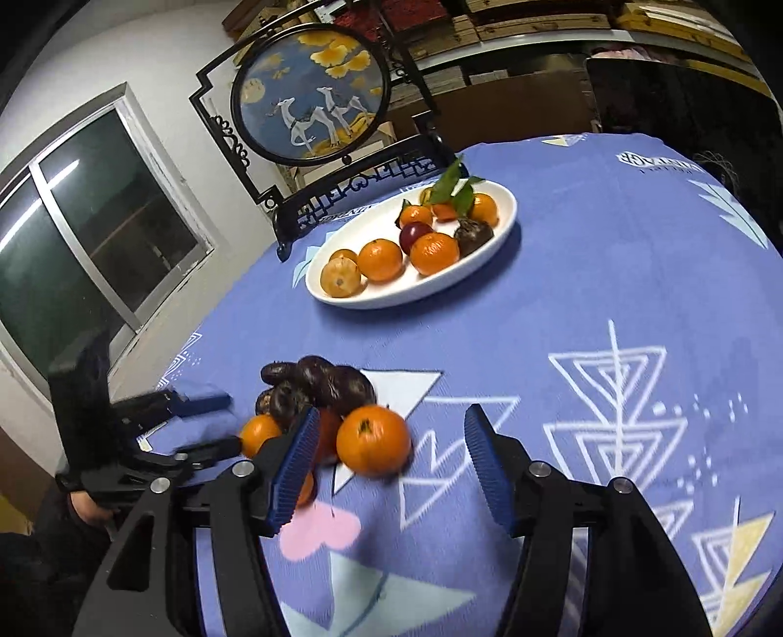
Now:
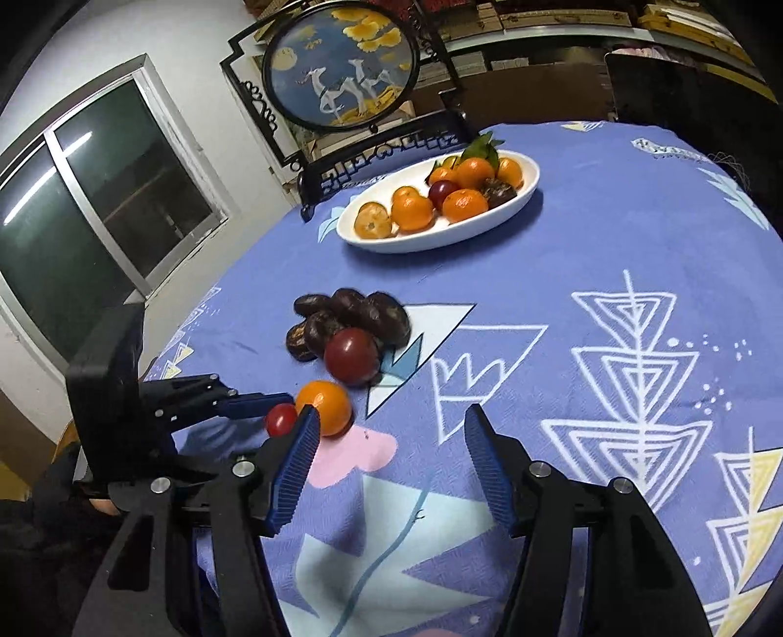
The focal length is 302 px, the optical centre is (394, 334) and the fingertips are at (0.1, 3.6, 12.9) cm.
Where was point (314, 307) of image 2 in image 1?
[279, 378]
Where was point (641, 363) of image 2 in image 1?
[621, 438]
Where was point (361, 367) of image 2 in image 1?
[327, 444]
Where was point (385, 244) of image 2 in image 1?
[352, 303]
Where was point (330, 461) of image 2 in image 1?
[300, 535]
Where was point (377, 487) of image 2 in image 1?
[343, 565]
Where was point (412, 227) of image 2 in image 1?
[380, 278]
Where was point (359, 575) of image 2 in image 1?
out of view
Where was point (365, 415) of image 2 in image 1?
[331, 493]
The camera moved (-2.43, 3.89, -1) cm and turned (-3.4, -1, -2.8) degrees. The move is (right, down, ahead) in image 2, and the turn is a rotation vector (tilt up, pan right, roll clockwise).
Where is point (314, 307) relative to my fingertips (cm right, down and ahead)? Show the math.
In image 1: (279, 378)
Lens distortion: small
With the camera's turn undone = (279, 378) rotated by (3.4, 1, 2.8) degrees = (284, 354)
Disparity in y = 354 - 307 = 47 px
Pixels from centre = 354 - 334 = 20 px
Depth = (focal length · move down - pixels from centre · move ahead) / disparity = (302 · 3.89 - 20 · (-1)) / 47 = (1174.78 - (-20)) / 47 = 1194.78 / 47 = 25.4 cm
Right of the camera ≈ -6.9 cm
Down from the camera ≈ -2.3 cm
Offset = (right, down, depth) - fingertips = (-6.9, -2.3, 25.4) - (0.1, 3.6, 12.9) = (-7.0, -5.9, 12.5) cm
Between the fingers? no
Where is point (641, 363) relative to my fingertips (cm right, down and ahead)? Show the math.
In image 1: (621, 438)
Lens distortion: too large to triangulate
Estimated depth ≈ 13.5 cm
Right of the camera ≈ 14.9 cm
Down from the camera ≈ 1.8 cm
Offset = (right, down, depth) - fingertips = (14.9, 1.8, 13.5) - (0.1, 3.6, 12.9) = (14.8, -1.8, 0.6) cm
Between the fingers? no
